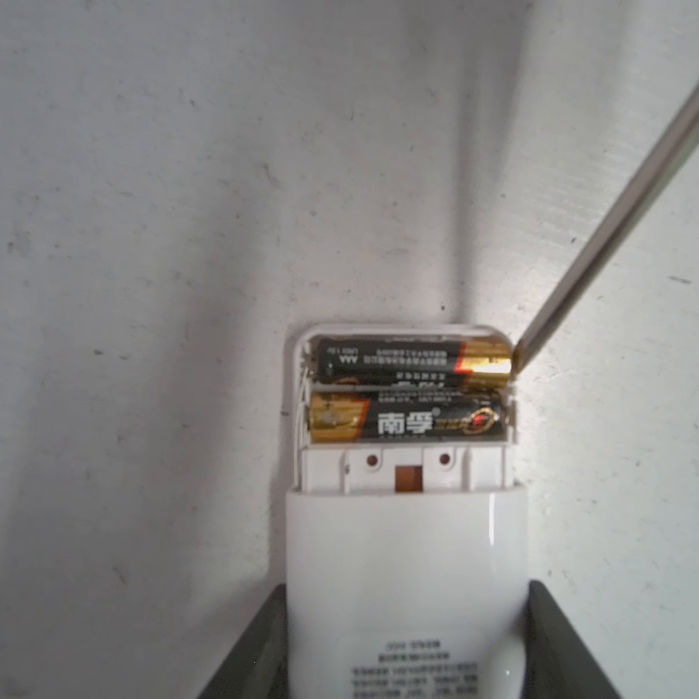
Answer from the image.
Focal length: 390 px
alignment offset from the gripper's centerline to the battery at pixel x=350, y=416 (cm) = left: 0.9, up: 4.4
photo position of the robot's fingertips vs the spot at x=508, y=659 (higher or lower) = higher
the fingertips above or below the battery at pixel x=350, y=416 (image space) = below
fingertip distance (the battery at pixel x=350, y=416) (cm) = 4.6
